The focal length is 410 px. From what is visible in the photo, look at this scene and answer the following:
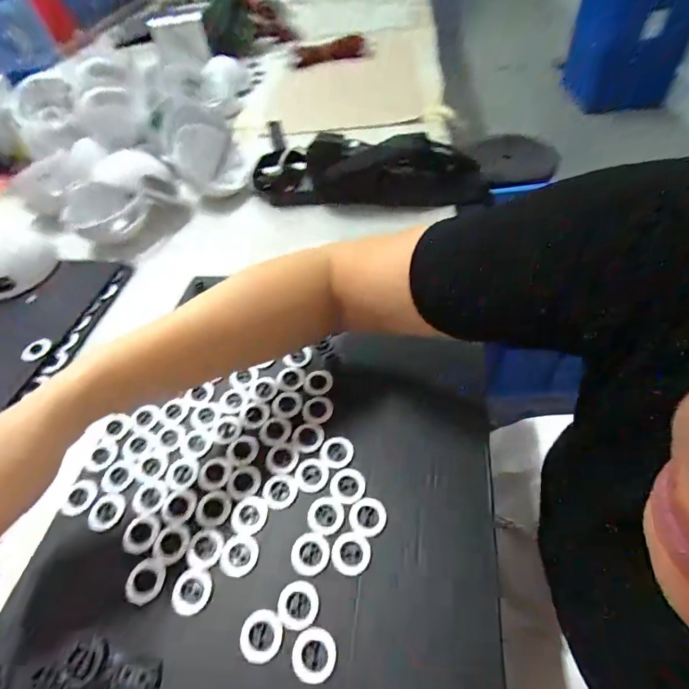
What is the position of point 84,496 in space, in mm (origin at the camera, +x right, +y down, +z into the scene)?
(-228, 134, 361)

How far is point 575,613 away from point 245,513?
0.314 m

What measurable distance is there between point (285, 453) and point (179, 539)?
10.6cm

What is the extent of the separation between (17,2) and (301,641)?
6.950 ft

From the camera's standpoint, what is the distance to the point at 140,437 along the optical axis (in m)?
0.390

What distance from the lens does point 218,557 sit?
0.318 m

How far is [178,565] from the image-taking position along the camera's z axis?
1.035ft

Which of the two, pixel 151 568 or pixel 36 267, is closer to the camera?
pixel 151 568

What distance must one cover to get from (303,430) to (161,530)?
5.51 inches

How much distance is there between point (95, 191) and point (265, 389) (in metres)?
0.404

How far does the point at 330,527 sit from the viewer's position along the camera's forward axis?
1.062 ft

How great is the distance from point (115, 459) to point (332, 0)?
1754 mm

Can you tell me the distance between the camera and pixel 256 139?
0.771m

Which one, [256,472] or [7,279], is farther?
[7,279]

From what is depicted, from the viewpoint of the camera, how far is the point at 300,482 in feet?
1.141

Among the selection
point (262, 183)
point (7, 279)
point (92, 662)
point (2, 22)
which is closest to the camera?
point (92, 662)

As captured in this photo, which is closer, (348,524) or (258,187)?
(348,524)

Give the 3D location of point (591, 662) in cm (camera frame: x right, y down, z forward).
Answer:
(21.6, 27.8, 35.9)

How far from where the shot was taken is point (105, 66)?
627 millimetres

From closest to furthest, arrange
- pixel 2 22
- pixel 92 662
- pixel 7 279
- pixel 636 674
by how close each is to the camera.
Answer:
pixel 92 662
pixel 636 674
pixel 7 279
pixel 2 22

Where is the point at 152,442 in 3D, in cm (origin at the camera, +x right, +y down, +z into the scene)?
(-18.0, 9.1, 38.6)

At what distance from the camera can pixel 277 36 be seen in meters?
1.034

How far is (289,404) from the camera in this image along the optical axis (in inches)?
15.71
